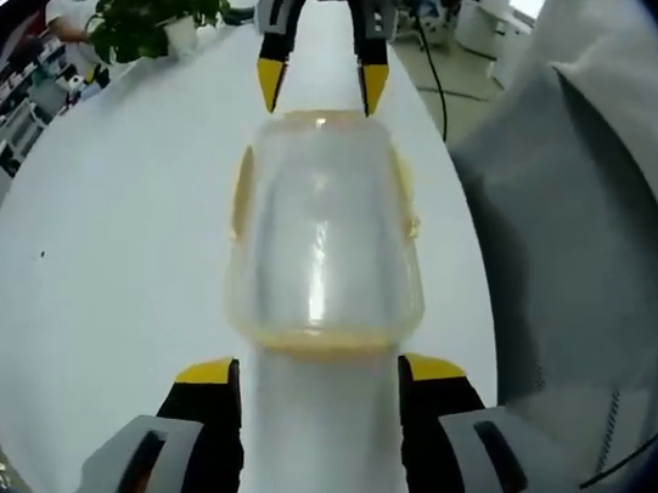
* **distance from camera to the container at pixel (324, 233) (mm):** 230
* **distance from camera to the spot at (234, 64) (mm):** 392
* **distance from camera to the white desk at pixel (117, 264) (mm):** 211
* **distance from camera to the spot at (414, 135) (mm):** 293
* **distance from camera to the spot at (279, 397) (mm):** 169
